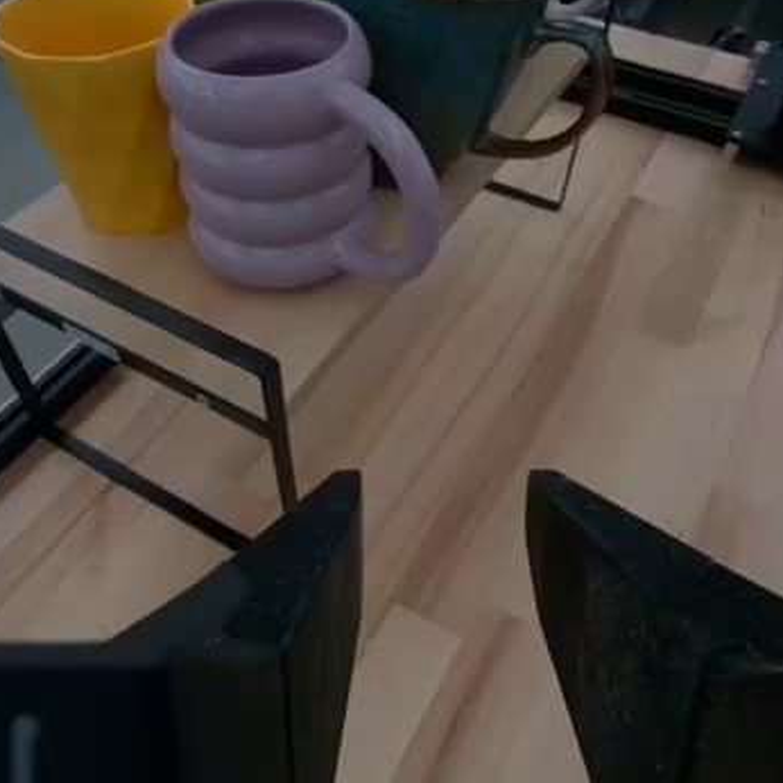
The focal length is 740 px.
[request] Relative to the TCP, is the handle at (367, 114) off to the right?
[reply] No.
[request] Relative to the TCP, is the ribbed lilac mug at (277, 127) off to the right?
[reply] No.
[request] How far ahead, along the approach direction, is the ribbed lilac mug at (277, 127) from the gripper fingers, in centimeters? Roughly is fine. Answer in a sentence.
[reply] In the gripper's forward direction, the gap from the tips to the ribbed lilac mug at (277, 127) measures 20 cm.
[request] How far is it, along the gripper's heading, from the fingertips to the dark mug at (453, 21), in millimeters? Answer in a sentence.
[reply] Counting only the direction the gripper points, the dark mug at (453, 21) is ahead of the jaw tips by 246 mm.
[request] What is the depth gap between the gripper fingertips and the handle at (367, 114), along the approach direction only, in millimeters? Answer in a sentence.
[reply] Depth-wise, along the approach, the handle at (367, 114) lies in front of the fingers by 190 mm.
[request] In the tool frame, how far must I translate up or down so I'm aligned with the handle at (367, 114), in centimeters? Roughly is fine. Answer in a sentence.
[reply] In the tool frame, the vertical correction needed to align with the handle at (367, 114) is 6 cm up.
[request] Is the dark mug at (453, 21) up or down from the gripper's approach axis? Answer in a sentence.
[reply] To aim directly at the dark mug at (453, 21), the end effector must shift, in its own frame, up.
